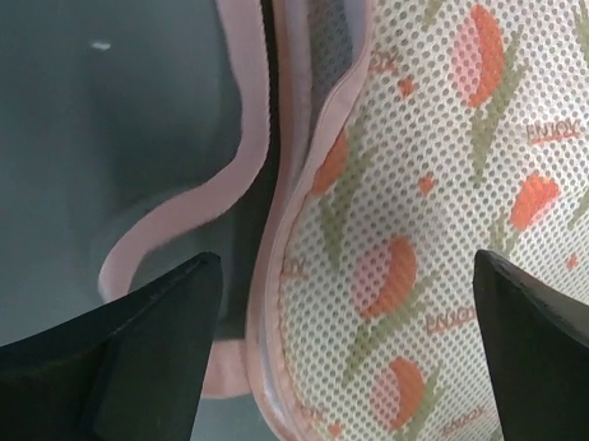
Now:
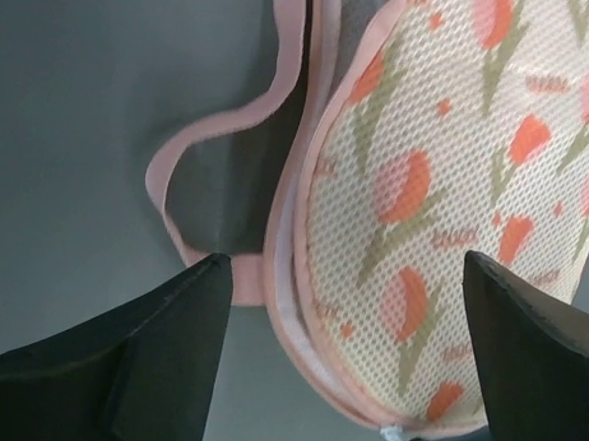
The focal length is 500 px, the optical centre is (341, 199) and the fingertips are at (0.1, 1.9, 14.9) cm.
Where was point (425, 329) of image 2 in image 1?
[422, 413]
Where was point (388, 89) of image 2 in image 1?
[357, 173]
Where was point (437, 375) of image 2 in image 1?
out of view
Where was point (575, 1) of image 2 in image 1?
[585, 25]
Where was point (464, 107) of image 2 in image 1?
[452, 179]
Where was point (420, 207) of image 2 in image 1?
[407, 295]
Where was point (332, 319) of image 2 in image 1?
[318, 421]
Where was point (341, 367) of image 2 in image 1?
out of view
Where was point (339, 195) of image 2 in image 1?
[312, 297]
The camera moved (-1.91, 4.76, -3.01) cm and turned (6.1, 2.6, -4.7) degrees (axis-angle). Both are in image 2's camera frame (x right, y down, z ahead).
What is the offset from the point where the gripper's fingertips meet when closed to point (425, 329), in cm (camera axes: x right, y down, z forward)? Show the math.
Same point in image 1: (422, 413)
Lens distortion: small
Corrected for the turn = (422, 413) rotated by (-6.1, -2.6, 4.7) degrees = (382, 483)
Disparity in y = 483 - 329 = 154 px
Pixels from centre = 483 - 199 = 284 px
Depth = (focal length * move down - pixels from centre * move ahead) / disparity = (500 * 4.76 - 284 * (-3.01)) / 154 = (2380 - (-854.84)) / 154 = 3234.84 / 154 = 21.0 cm
Right of the camera = (x - centre x) * depth / focal length = (425 - 341) * 21.0 / 500 = 3.5 cm
Down from the camera = (y - centre y) * depth / focal length = (329 - 199) * 21.0 / 500 = 5.5 cm
Offset = (right, down, depth) - fingertips = (3.5, 5.5, 21.0) - (0.1, 1.9, 14.9) = (3.4, 3.6, 6.1) cm
Between the fingers? no
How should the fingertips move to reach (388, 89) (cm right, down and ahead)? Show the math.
Same point in image 1: (357, 173)
Lens distortion: small
Corrected for the turn = (357, 173) rotated by (-6.1, -2.6, 4.7) degrees = (334, 227)
Disparity in y = 227 - 89 = 138 px
Pixels from centre = 227 - 199 = 28 px
Depth = (focal length * move down - pixels from centre * move ahead) / disparity = (500 * 4.76 - 28 * (-3.01)) / 138 = (2380 - (-84.28)) / 138 = 2464.28 / 138 = 17.9 cm
Right of the camera = (x - centre x) * depth / focal length = (388 - 341) * 17.9 / 500 = 1.7 cm
Down from the camera = (y - centre y) * depth / focal length = (89 - 199) * 17.9 / 500 = -3.9 cm
Offset = (right, down, depth) - fingertips = (1.7, -3.9, 17.9) - (0.1, 1.9, 14.9) = (1.6, -5.8, 3.0) cm
Between the fingers? no
